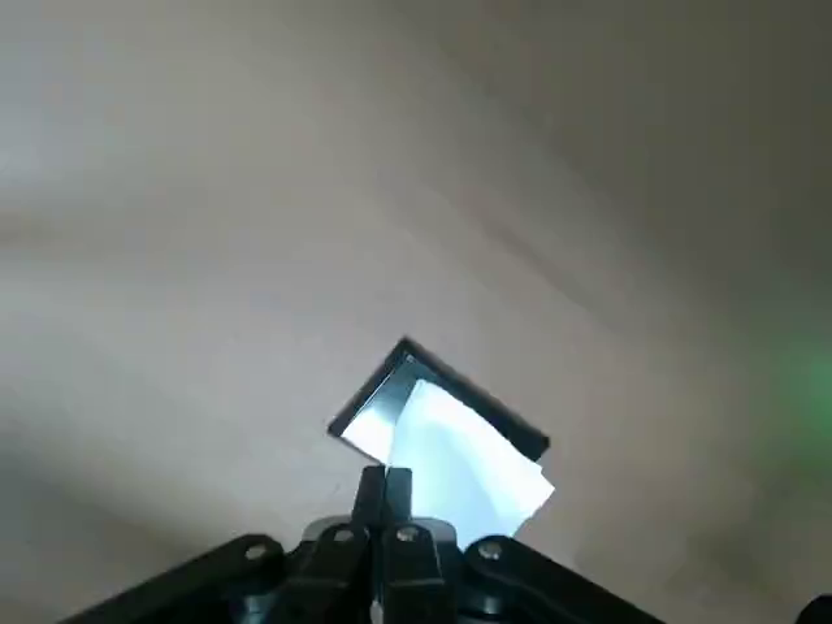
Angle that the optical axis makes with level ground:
71 degrees
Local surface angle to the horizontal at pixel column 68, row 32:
0 degrees
